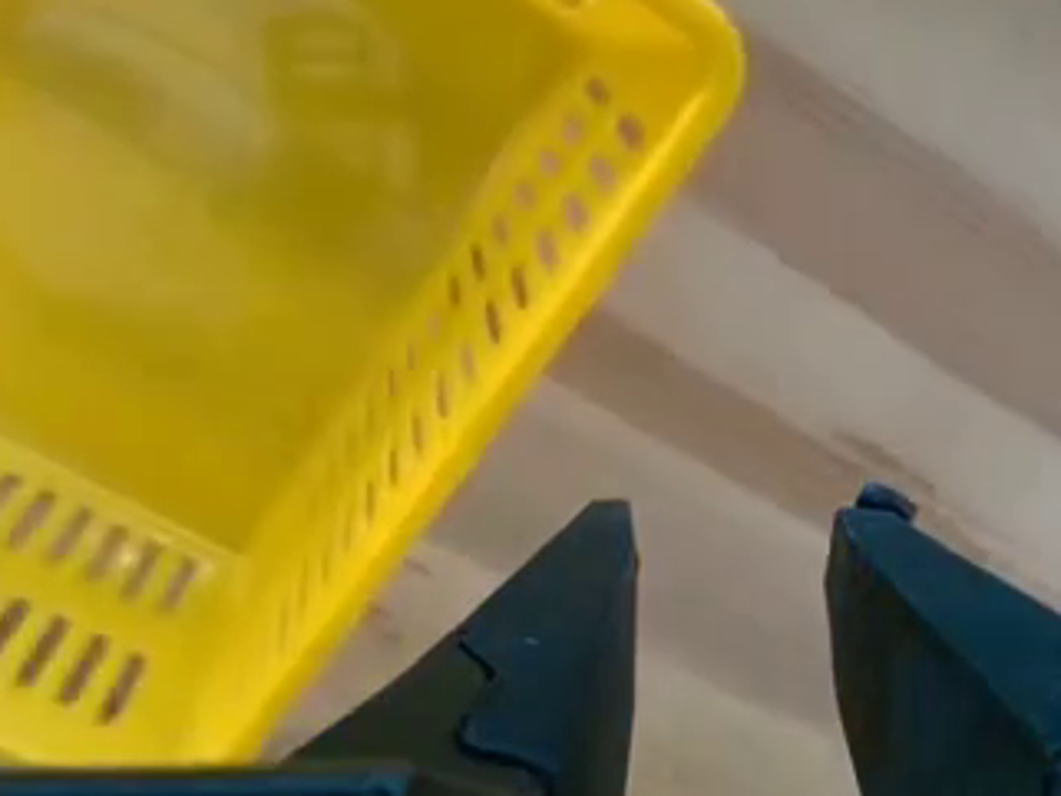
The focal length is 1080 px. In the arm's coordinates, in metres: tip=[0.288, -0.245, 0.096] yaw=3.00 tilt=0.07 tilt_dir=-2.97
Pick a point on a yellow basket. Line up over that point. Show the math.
Yellow basket: pixel (143, 110)
Spot straight below the gripper: (657, 276)
Offset right in the image ≈ -0.090 m
Offset up in the image ≈ 0.033 m
Image right, in the arm's axes = (cos(yaw), sin(yaw)) = (cos(3.00), sin(3.00)) = (-0.990, 0.141)
Image up, in the arm's axes = (-sin(yaw), cos(yaw)) = (-0.141, -0.990)
Move = offset right × image right + offset up × image up = -0.090 × (-0.990, 0.141) + 0.033 × (-0.141, -0.990) = (0.084, -0.045) m
Target = tip + move = (0.288, -0.245) + (0.084, -0.045) = (0.372, -0.290) m
Length of the move = √(0.084² + (-0.045)²) = 0.095 m
Lined up before the move (within 0.02 m)? 0.095 ≥ 0.02, so no
